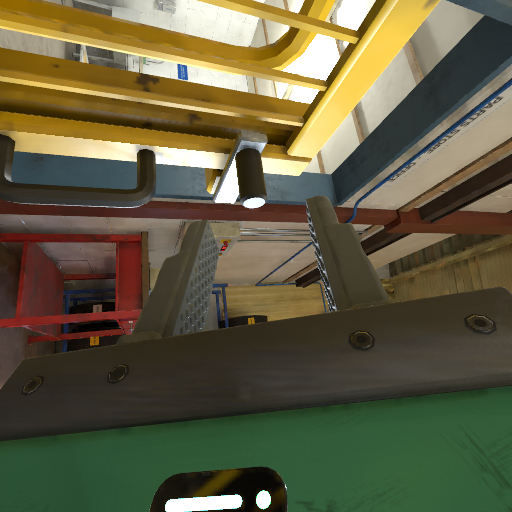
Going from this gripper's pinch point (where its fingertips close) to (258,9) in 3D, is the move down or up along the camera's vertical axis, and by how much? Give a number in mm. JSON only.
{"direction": "up", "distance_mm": 94}

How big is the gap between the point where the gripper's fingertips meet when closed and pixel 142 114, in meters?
0.117

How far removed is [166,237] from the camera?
2253 millimetres

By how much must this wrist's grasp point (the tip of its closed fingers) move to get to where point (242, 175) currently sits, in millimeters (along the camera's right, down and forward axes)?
(-11, -37, 45)

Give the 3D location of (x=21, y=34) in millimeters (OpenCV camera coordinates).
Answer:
(-1824, -1723, 2390)

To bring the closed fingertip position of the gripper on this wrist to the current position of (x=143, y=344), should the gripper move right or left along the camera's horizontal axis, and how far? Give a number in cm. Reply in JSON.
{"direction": "left", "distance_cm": 2.8}

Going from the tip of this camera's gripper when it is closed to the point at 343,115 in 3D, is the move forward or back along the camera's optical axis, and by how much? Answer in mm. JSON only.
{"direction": "forward", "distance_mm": 46}

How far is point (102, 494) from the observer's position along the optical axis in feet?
0.150

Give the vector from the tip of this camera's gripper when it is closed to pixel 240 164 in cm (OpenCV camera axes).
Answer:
(-1.2, -4.5, 4.8)

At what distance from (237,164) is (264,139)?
2.4 cm

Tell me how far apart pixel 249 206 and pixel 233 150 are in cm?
4.0

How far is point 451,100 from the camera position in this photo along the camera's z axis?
1.283 meters

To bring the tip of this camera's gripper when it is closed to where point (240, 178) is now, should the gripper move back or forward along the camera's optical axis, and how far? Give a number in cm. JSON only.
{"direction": "forward", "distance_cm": 4.6}

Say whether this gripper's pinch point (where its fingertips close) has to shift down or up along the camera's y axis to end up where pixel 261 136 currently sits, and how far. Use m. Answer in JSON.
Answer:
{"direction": "up", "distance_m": 0.063}

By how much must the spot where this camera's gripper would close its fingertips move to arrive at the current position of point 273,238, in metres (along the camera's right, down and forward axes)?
(0.146, -0.134, 2.452)

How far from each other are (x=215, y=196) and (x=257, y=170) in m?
0.073

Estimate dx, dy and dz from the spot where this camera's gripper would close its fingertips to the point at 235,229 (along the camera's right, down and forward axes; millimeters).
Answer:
(-144, -168, 1970)

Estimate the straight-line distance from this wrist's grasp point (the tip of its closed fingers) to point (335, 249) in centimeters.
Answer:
5.5

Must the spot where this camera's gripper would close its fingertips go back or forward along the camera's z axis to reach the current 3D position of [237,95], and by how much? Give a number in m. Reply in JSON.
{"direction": "forward", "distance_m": 0.076}

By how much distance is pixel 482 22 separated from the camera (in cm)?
116.3
